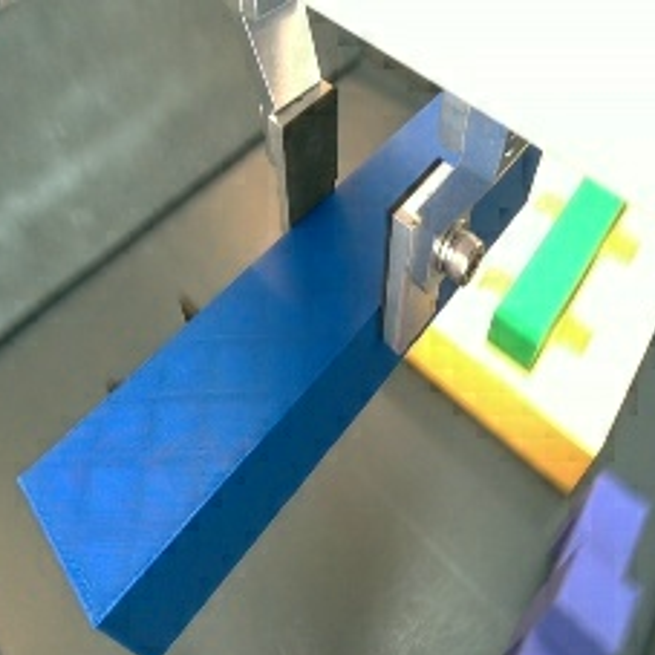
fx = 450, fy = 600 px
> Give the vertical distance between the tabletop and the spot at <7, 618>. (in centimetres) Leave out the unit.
0.0
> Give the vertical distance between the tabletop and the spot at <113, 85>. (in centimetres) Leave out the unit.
8.4
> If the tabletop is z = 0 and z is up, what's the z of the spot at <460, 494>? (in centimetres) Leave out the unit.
0.0
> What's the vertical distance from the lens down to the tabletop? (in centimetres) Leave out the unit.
33.6
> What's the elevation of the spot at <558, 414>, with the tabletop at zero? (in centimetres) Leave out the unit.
5.5
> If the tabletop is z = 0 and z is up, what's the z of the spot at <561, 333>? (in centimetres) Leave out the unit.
5.4
